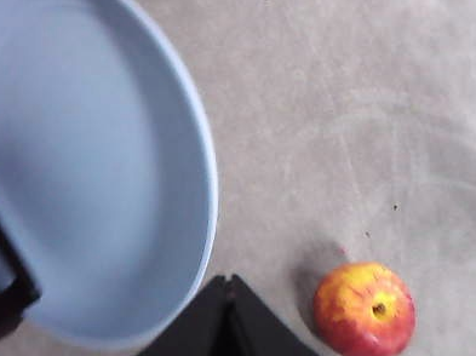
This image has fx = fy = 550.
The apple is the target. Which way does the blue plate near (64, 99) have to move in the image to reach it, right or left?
Right
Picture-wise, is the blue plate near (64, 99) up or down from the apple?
Up
